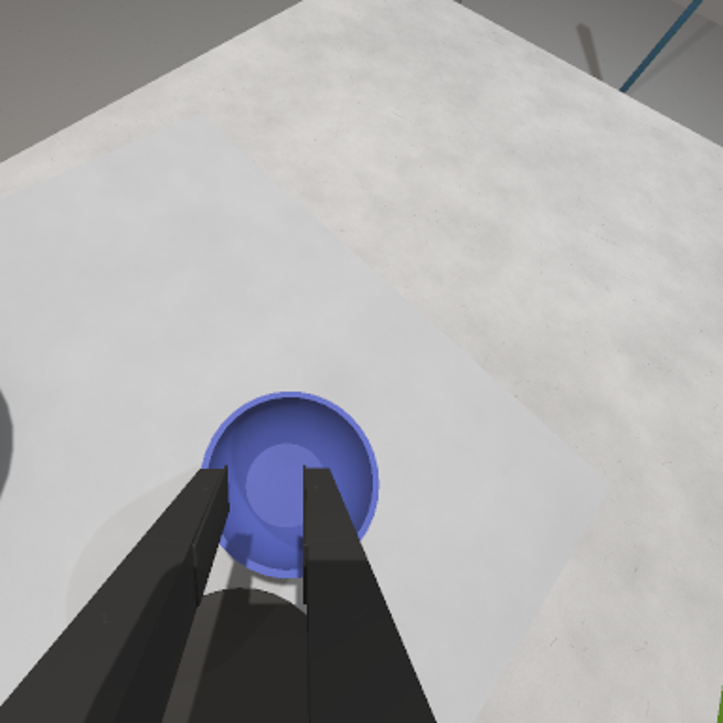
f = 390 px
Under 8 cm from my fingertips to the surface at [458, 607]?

No

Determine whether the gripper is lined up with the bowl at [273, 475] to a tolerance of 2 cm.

No

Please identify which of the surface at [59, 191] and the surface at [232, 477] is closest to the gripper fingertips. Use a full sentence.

Among the surface at [59, 191] and the surface at [232, 477], the end effector's fingertips are closer to the surface at [232, 477].

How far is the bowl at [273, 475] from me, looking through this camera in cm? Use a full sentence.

The camera's distance to the bowl at [273, 475] comes out to 20.2 cm.

